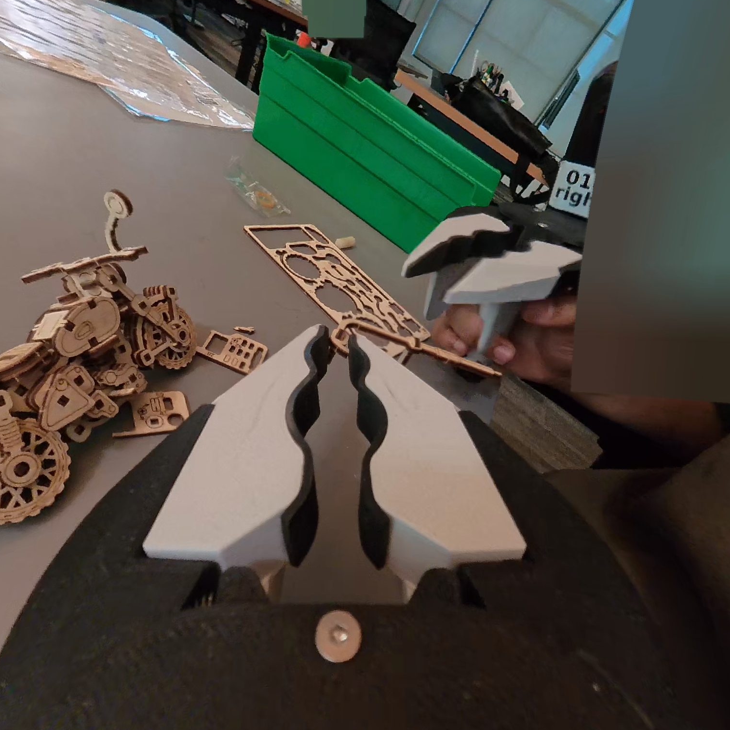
- Give me the difference in range between the surface at (x=407, y=202) and the surface at (x=432, y=301), the first being farther. Give it in centimeters.
- 20.2 centimeters.
- From this vantage point, how far off is the surface at (x=641, y=544), in centimeters?
- 21.2 centimeters.
- How far into the scene is the surface at (x=325, y=405), counting from the camera, in centimeters?
- 23.6 centimeters.
- Of the surface at (x=553, y=163) and the surface at (x=155, y=354), which lies nearer to the camera?
- The surface at (x=155, y=354).
- How far from the camera would you say the surface at (x=186, y=239) is, in centimeters?
- 27.8 centimeters.
- Can you estimate how far the surface at (x=155, y=354) is from the surface at (x=186, y=239), in centimeters?
- 13.9 centimeters.
- Now find how far the surface at (x=325, y=405) is from the surface at (x=407, y=202). Give it in centimeters.
- 29.7 centimeters.
